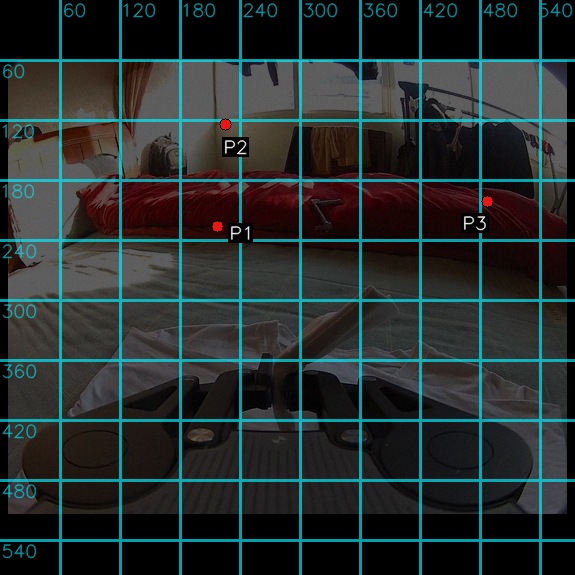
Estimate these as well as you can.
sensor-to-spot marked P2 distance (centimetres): 204.1
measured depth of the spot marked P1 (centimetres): 65.5
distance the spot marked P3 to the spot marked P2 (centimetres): 236.6
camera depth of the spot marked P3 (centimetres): 47.1
